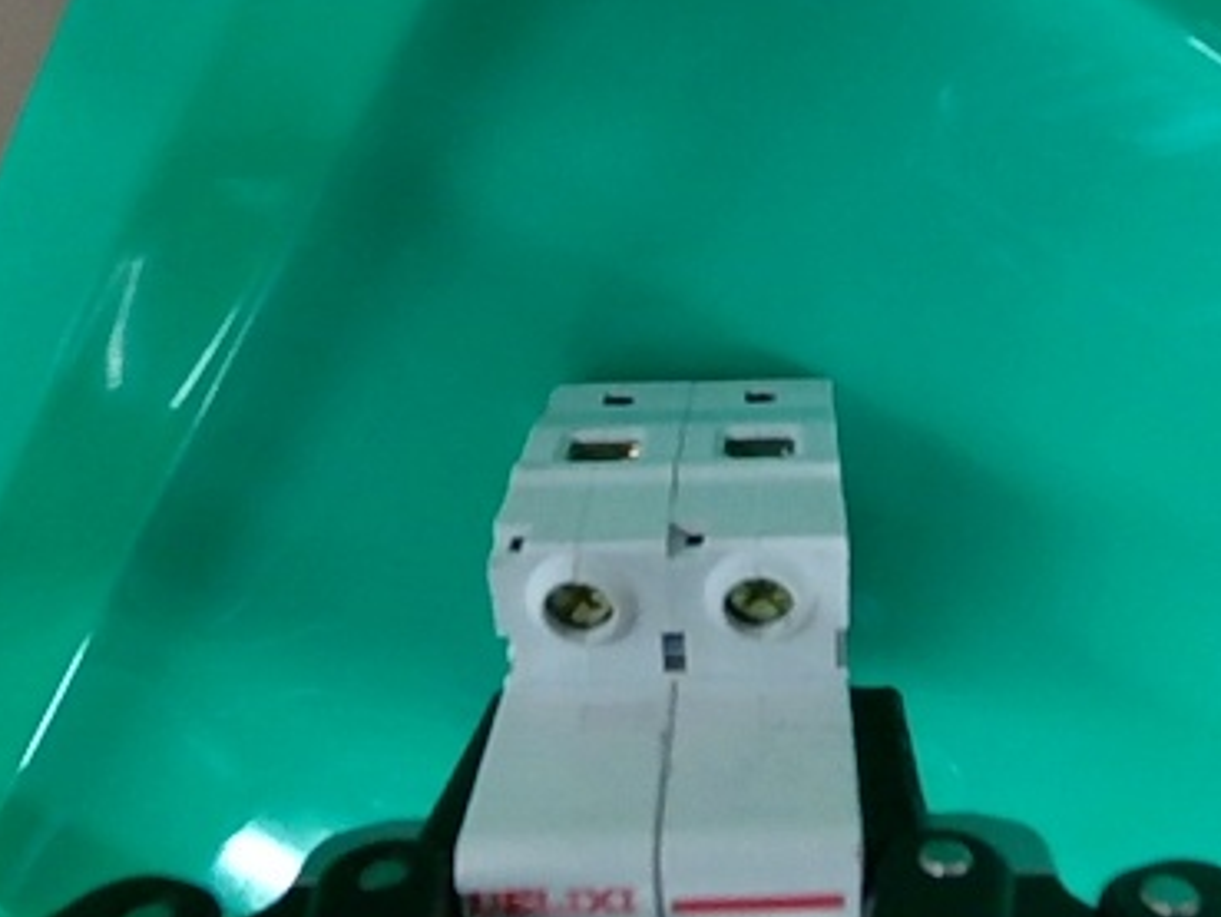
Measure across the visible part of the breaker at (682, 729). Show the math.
True size ≈ 3.4 cm
Opposite edges: (494, 729), (848, 729)
Size in pixels = 848 - 494 = 354 px
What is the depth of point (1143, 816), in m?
0.186
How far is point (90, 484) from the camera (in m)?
0.162
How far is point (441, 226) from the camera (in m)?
0.160
